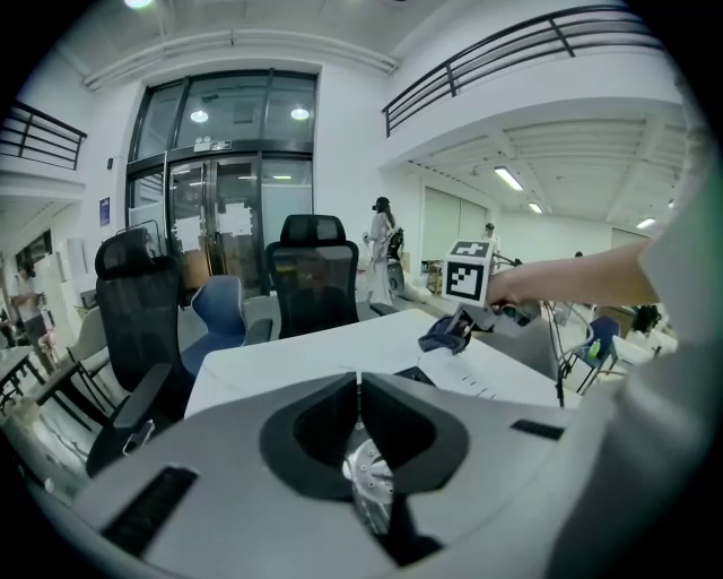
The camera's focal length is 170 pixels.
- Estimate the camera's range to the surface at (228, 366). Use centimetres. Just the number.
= 32
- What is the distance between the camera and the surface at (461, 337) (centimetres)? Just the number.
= 27
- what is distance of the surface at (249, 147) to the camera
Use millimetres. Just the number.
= 1967
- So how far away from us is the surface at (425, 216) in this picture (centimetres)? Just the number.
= 363
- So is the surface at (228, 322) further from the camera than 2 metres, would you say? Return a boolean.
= False
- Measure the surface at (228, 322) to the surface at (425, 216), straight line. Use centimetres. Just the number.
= 407
